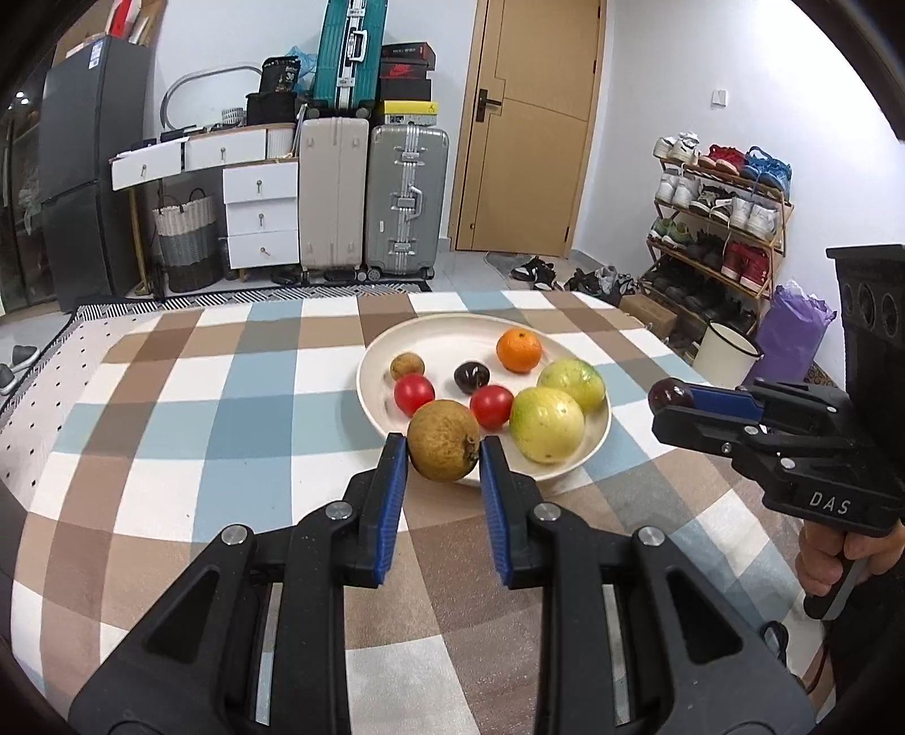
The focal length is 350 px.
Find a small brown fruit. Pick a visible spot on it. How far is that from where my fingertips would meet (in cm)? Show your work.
Where the fingertips would meet: pixel (442, 446), depth ≈ 13.1 cm
Small brown fruit: pixel (406, 366), depth ≈ 32.4 cm
Forward = object depth - fingertip depth = 32.4 - 13.1 = 19.3 cm
Right of the fingertips ≈ -3.4 cm
Down from the fingertips ≈ -2.5 cm
Total distance = sqrt(forward^2 + right^2 + down^2) = sqrt(19.3^2 + (-3.4)^2 + (-2.5)^2) = 19.8 cm
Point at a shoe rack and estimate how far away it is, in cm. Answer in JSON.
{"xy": [719, 220], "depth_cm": 120.6}
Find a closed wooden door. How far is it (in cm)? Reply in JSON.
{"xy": [532, 124], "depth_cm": 211.0}
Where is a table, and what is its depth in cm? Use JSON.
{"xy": [227, 407], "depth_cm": 28.5}
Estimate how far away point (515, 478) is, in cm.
9.6
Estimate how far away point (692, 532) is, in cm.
21.2
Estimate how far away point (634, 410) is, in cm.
34.7
